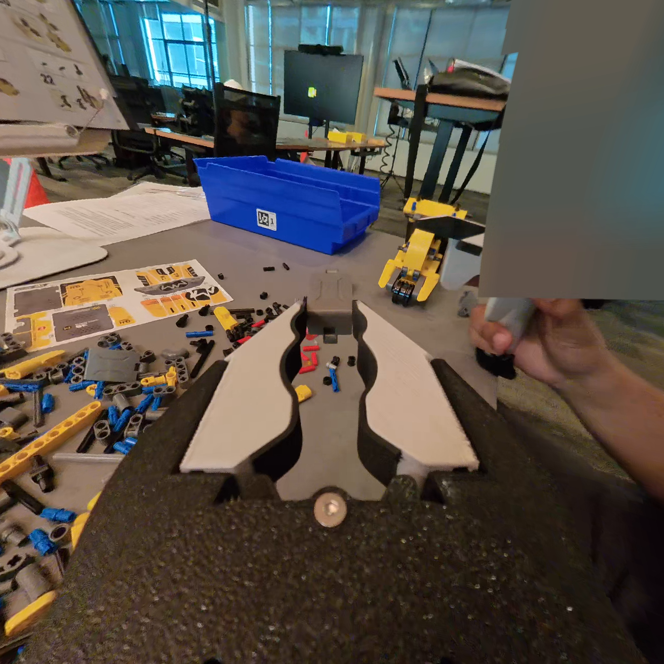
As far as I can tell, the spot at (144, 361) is 23.4 cm from the camera.
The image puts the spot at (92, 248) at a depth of 38.5 cm.
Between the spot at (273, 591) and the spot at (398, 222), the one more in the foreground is the spot at (273, 591).
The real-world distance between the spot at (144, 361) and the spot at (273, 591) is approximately 24.3 cm.
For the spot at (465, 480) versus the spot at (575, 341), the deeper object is the spot at (575, 341).
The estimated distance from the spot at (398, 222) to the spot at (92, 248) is 361.6 cm.
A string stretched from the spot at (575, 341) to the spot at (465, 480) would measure 22.7 cm.
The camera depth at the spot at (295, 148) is 261.2 cm.
